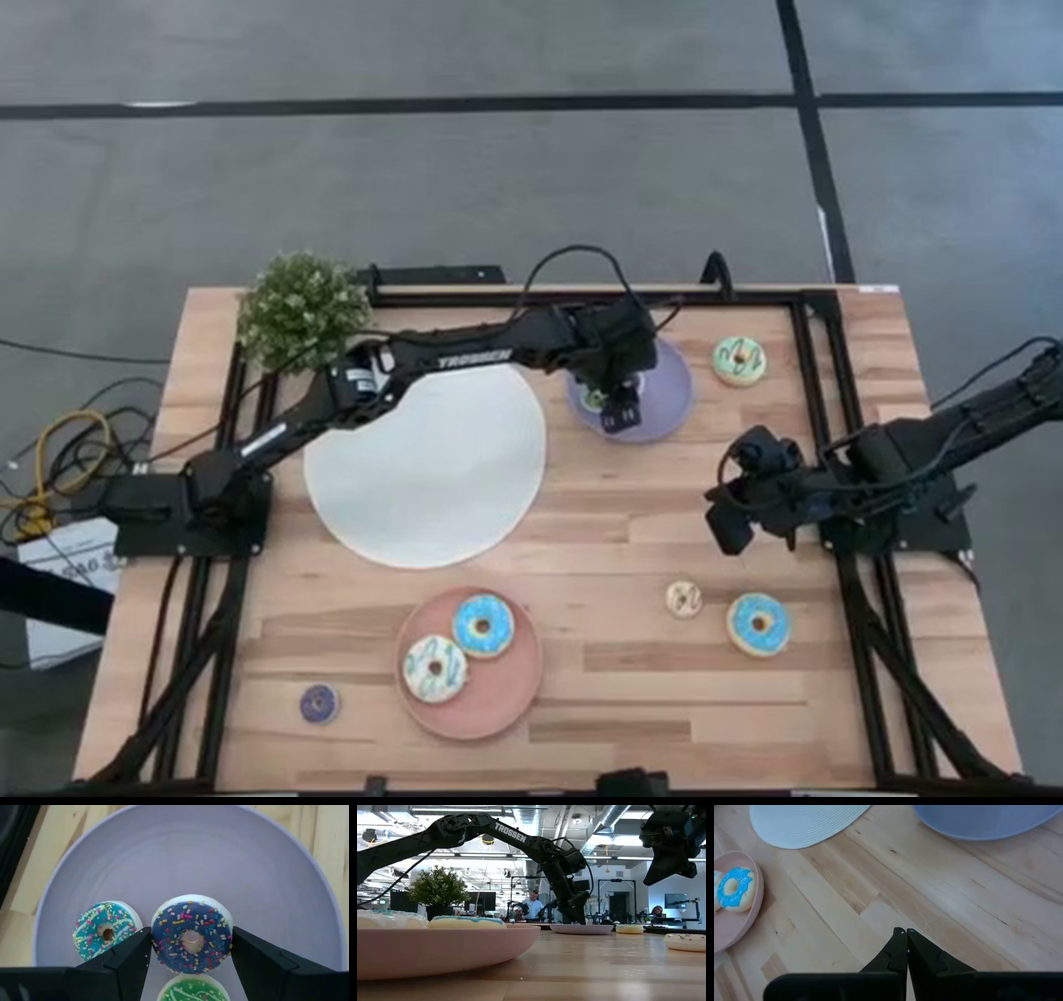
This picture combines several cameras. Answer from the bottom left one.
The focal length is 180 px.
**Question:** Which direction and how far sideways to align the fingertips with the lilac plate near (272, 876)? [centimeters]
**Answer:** right by 4.8 centimeters

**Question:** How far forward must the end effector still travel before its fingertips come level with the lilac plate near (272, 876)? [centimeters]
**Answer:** 0.8 centimeters

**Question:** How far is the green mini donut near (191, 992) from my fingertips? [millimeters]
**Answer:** 32 millimeters

